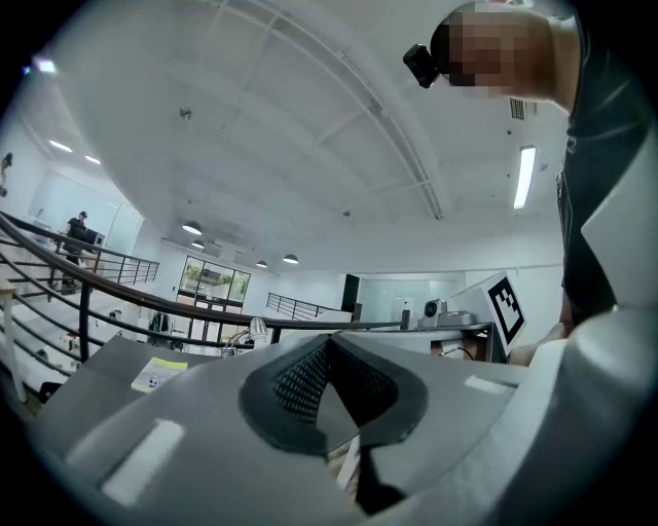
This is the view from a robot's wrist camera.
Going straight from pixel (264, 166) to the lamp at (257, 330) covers three hundred forty centimetres.
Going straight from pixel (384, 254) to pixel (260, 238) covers four hundred sixty-two centimetres.
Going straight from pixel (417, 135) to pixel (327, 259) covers four hundred six centimetres.
